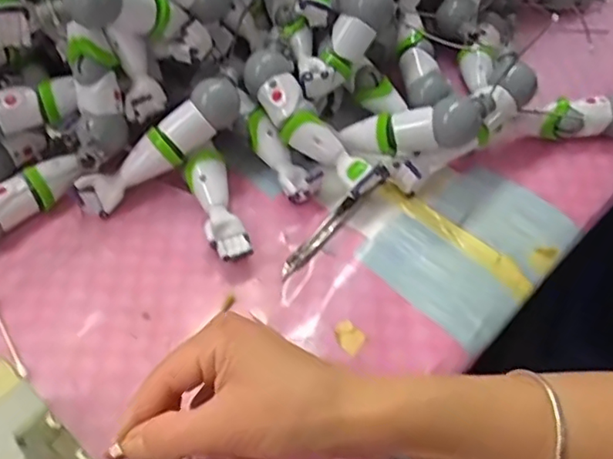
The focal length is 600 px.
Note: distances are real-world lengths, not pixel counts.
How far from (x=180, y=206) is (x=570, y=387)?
0.962 feet

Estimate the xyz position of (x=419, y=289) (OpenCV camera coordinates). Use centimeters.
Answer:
(7.7, 4.1, 41.1)

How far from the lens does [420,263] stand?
42.6 centimetres

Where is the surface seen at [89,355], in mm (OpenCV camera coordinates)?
(-137, 80, 378)

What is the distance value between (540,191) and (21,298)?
1.267 feet

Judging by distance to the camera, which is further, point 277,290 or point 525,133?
point 525,133

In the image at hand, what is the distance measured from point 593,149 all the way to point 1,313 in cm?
46.7

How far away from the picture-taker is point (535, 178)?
476 millimetres

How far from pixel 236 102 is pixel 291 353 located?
0.221 m

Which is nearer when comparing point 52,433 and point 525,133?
point 52,433

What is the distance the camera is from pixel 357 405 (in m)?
0.277

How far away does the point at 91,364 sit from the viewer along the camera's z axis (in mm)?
375

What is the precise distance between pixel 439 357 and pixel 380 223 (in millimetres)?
110

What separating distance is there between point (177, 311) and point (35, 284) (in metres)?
0.102

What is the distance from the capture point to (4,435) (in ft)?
0.951

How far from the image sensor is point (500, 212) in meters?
0.457

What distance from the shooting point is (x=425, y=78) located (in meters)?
0.513

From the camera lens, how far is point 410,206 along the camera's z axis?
46.0 centimetres

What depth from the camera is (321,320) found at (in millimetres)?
394

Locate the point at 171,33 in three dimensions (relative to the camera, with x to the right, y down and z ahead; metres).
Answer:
(-0.099, -0.143, 0.438)

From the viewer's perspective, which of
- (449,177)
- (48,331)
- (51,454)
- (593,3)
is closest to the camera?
(51,454)

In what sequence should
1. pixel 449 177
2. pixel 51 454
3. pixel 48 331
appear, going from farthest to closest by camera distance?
pixel 449 177
pixel 48 331
pixel 51 454

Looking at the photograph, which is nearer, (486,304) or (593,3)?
(486,304)
